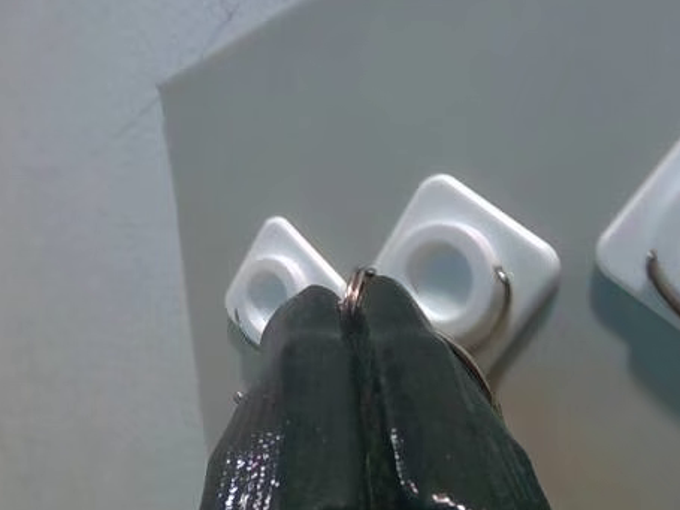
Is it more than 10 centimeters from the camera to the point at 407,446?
No.
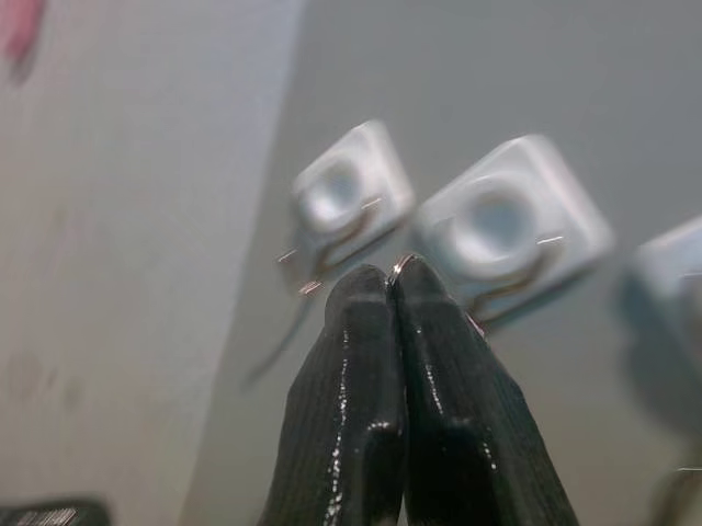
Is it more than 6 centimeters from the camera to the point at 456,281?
Yes.
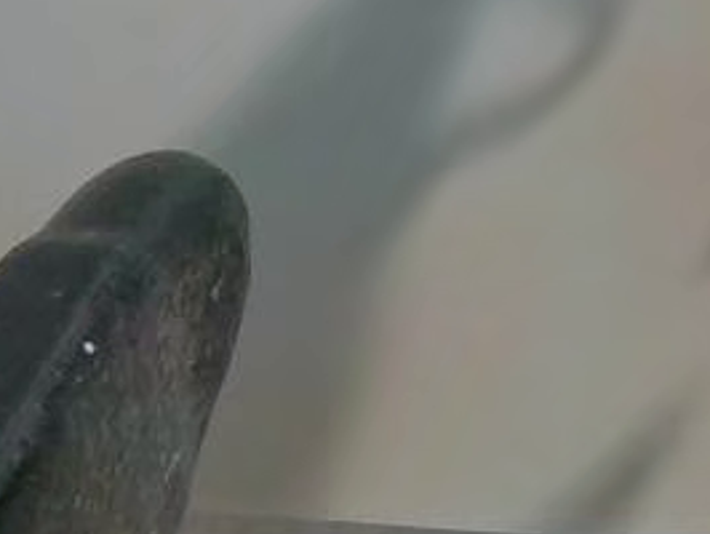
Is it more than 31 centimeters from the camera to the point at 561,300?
No.
